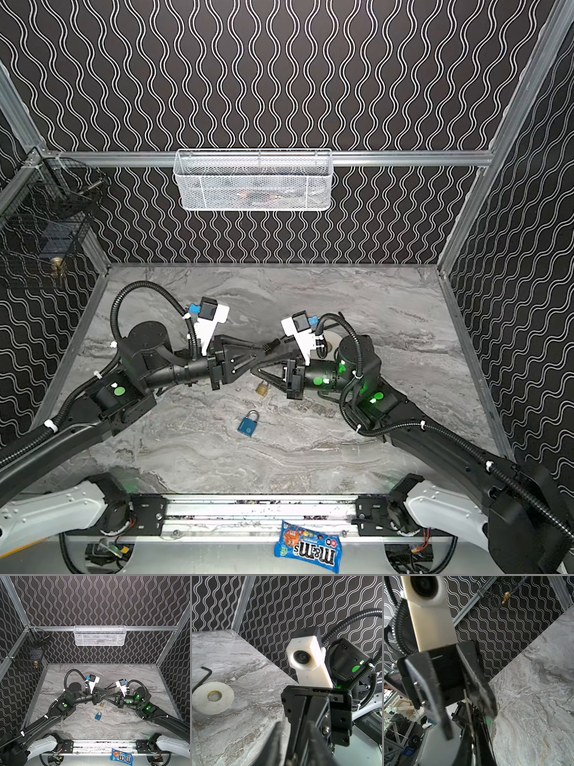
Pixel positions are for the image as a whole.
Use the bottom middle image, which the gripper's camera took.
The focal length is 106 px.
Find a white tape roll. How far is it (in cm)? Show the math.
Position in the image: (212, 697)
Endpoints: (212, 681), (212, 714)
Size in the image = 714 − 681 = 33 px
Real size ≈ 11.7 cm
Depth = focal length × real size ÷ size in the image = 106 × 11.7 ÷ 33 = 37.6 cm
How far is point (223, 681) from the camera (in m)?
0.43
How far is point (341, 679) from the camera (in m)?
0.20
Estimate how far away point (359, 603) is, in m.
0.50
